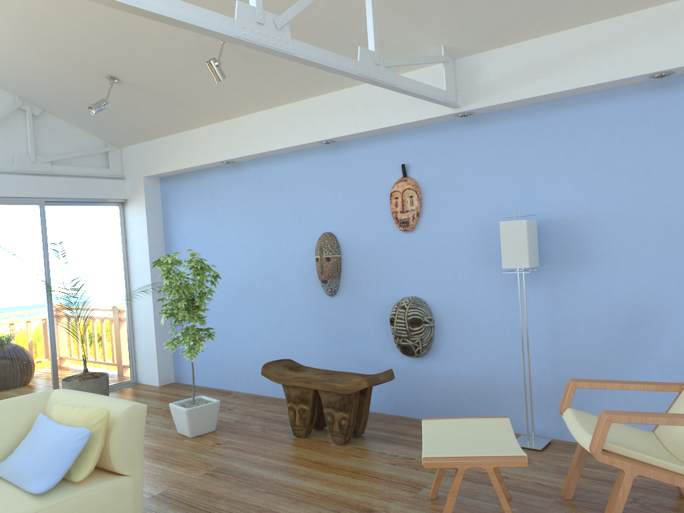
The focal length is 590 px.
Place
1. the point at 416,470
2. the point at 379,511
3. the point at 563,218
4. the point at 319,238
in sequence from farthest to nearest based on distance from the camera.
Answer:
the point at 319,238, the point at 563,218, the point at 416,470, the point at 379,511

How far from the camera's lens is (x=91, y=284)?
6.12 meters

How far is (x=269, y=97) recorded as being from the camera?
4.82 meters

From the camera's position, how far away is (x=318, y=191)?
16.4 feet

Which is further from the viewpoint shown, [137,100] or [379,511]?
[137,100]

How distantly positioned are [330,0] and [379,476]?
2858 mm

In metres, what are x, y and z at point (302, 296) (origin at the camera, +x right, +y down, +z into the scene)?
(-0.34, 0.35, 5.18)

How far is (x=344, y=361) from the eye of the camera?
4.94 meters

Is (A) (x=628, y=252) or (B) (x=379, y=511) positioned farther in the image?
(A) (x=628, y=252)

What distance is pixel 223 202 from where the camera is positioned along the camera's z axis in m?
5.73

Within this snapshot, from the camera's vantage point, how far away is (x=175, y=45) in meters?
4.31

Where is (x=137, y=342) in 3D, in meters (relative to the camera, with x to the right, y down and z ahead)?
(-2.21, 0.93, 6.41)

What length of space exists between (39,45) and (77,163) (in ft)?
5.24

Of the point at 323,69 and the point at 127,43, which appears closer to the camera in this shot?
the point at 323,69

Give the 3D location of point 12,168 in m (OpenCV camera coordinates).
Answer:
(-3.05, -0.81, 5.47)

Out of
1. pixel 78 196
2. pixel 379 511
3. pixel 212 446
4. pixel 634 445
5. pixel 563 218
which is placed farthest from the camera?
pixel 78 196

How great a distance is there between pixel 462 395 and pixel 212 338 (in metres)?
1.92

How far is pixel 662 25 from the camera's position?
3.20 metres

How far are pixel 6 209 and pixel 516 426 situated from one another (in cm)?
477

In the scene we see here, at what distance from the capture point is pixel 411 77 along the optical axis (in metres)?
4.16

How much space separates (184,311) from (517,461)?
107 inches

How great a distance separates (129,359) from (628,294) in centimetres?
503

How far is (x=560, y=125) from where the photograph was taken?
12.3 feet
